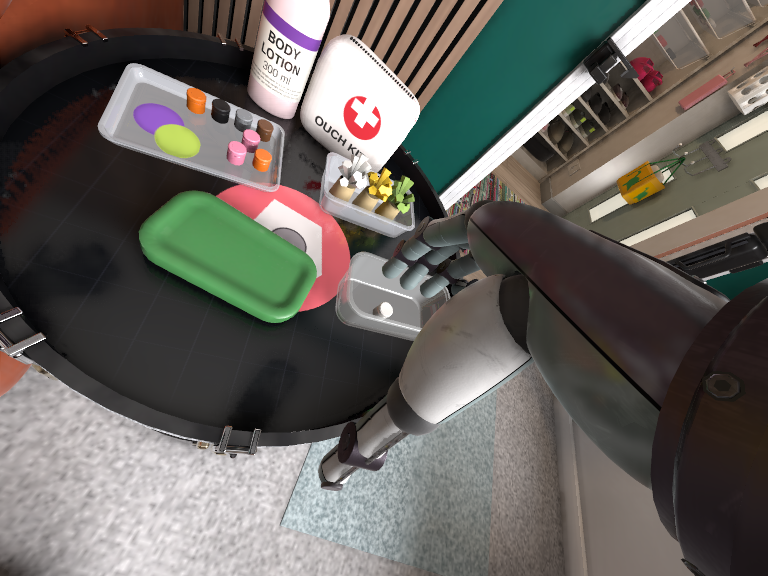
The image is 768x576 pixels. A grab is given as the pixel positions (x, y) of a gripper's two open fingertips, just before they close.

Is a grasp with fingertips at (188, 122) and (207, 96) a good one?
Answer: Yes

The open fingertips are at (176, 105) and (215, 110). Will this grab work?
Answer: No

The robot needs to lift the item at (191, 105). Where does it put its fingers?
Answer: [[176, 111], [208, 100]]

